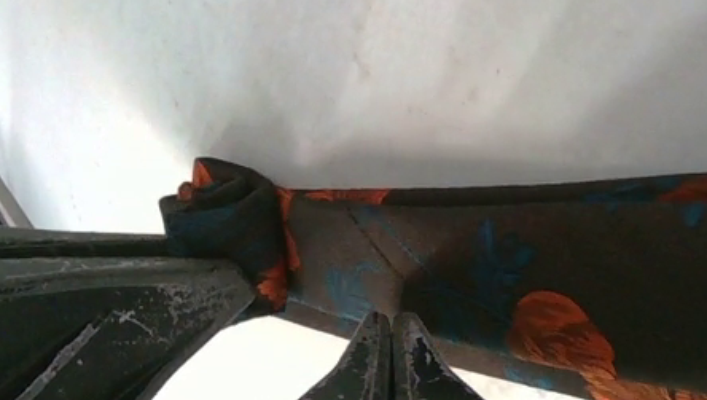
dist the surface at (510,147) to the surface at (296,231)? Report lengths in cm. Digits only. 6.4
dist the surface at (526,195) to the surface at (362,298)? Report lengths in cm. Digits only. 5.0
dist the surface at (390,364) to the surface at (621,43)? Report lengths in cm. Digits only. 6.5
distance from camera to the surface at (296,231)? Report lengths in cm. Digits only. 17.5
How do the surface at (362,298) and the surface at (621,43) compare, which is closer to the camera? surface at (621,43)
What is the depth value of the surface at (0,163)? Report lengths in cm. Digits only. 34.5
Is it the surface at (390,364) or the surface at (510,147) that's farther from the camera? surface at (510,147)
